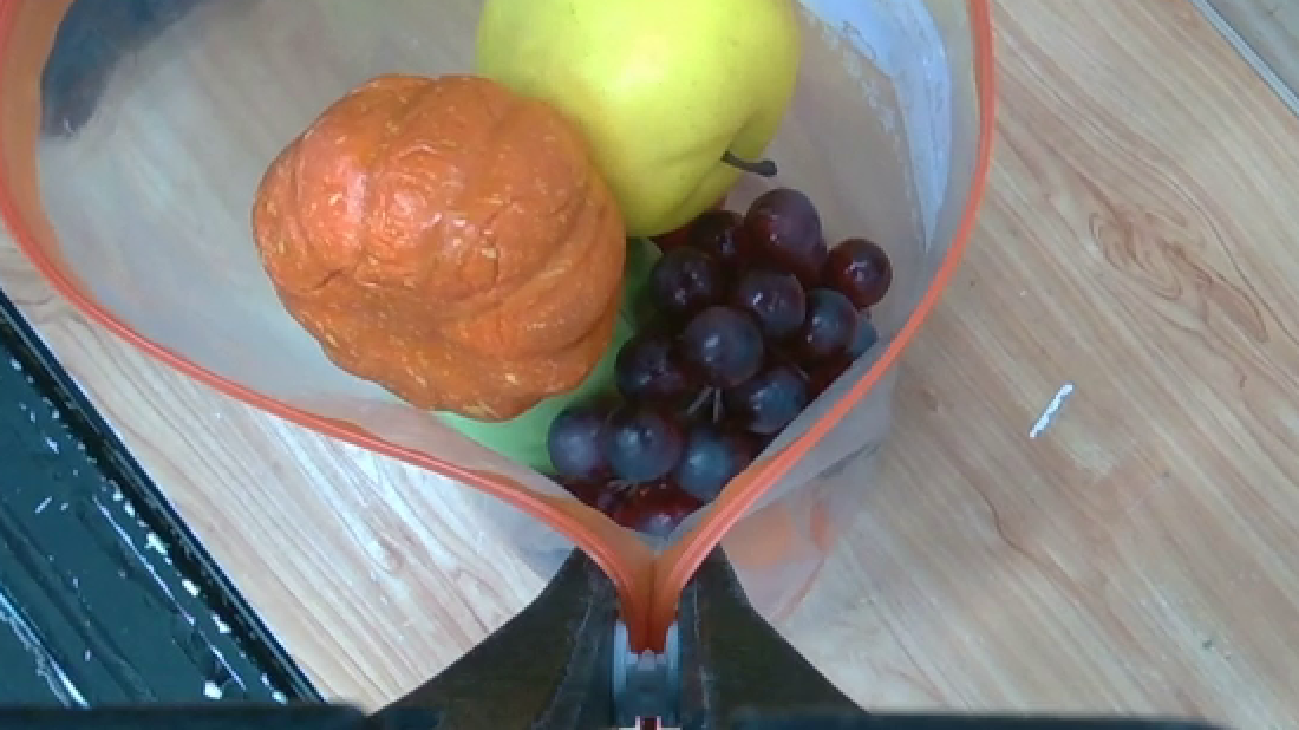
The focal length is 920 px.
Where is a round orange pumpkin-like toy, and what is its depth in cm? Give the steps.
Location: (435, 225)
Edges: (328, 108), (582, 381)
Apparent size = sqrt((582 - 328)**2 + (381 - 108)**2) = 373 px
True size ~ 7.4 cm
Depth = focal length * true size / apparent size = 920 * 7.4 / 373 = 18.3 cm
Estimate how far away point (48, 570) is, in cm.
37.3
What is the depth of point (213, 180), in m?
0.377
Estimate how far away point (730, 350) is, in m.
0.224
